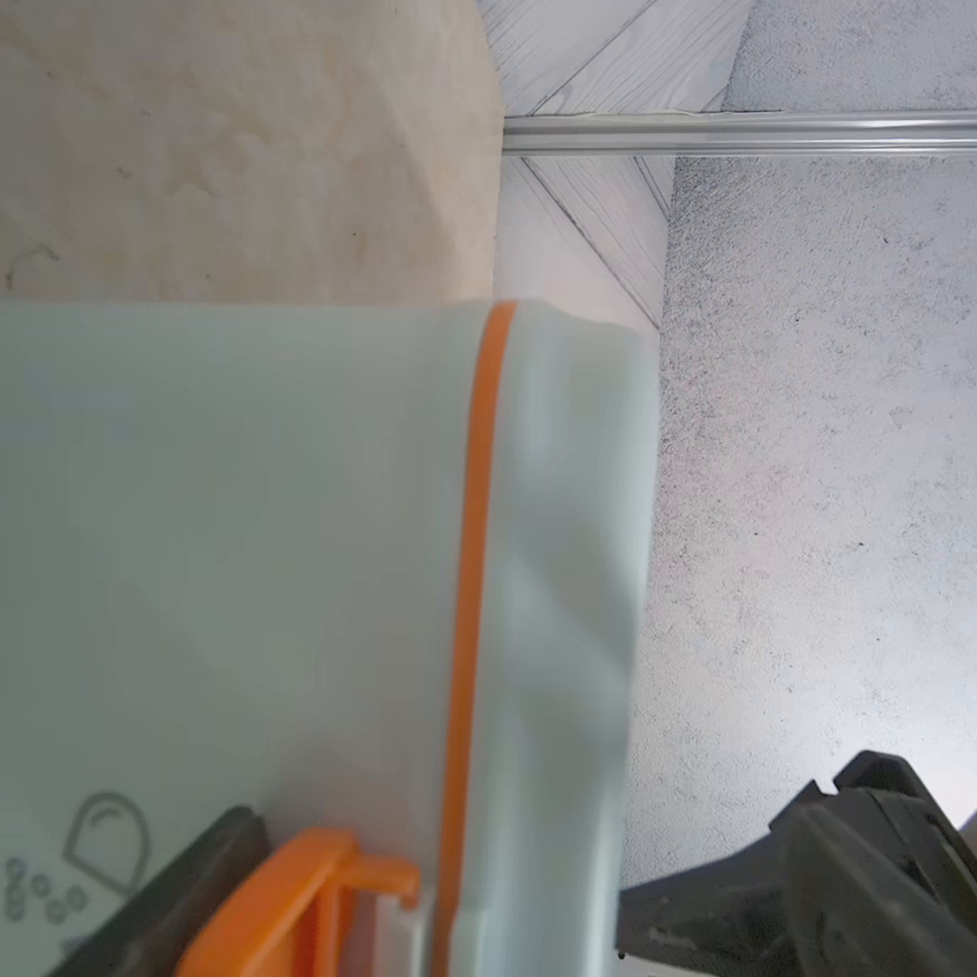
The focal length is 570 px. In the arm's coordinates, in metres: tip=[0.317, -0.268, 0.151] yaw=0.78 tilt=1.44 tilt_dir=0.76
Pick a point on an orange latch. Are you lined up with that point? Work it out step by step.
Orange latch: at (280, 928)
Where the gripper would land if it went straight down: (117, 769)
Offset right in the picture ≈ -0.024 m, after correcting for the viewing angle (in raw pixels, the point is right of the landing spot)
Offset up in the picture ≈ 0.010 m, after correcting for the viewing angle (in raw pixels, the point is below the landing spot)
Picture right, in the arm's axes = (cos(yaw), sin(yaw)) = (cos(0.78), sin(0.78)) = (0.711, 0.703)
Picture up, in the arm's axes = (-sin(yaw), cos(yaw)) = (-0.703, 0.711)
Move = offset right * picture right + offset up * picture up = -0.024 * (0.711, 0.703) + 0.010 * (-0.703, 0.711) = (-0.024, -0.010) m
Target = tip + move = (0.317, -0.268) + (-0.024, -0.010) = (0.293, -0.278) m
Length of the move = sqrt((-0.024)^2 + (-0.010)^2) = 0.026 m
Lined up (within 0.02 m)? 0.026 >= 0.02, so no
